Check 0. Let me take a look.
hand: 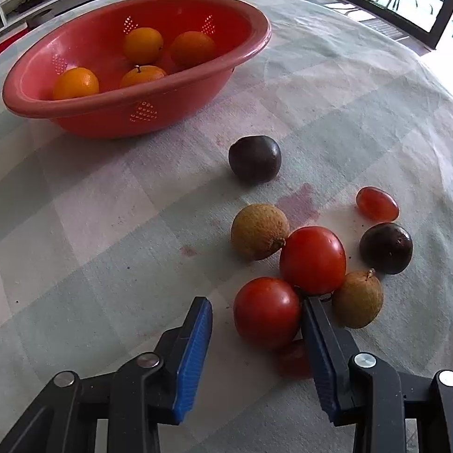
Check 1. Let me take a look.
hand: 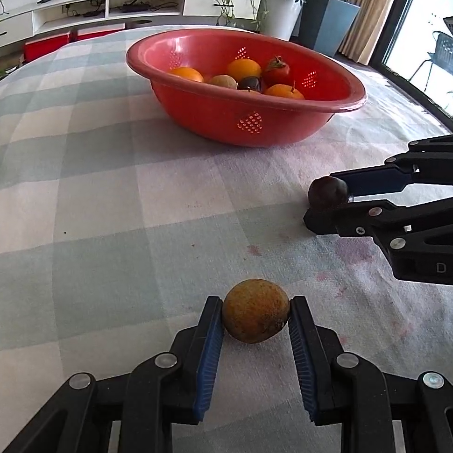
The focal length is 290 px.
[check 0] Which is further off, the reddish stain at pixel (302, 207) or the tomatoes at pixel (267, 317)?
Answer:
The reddish stain.
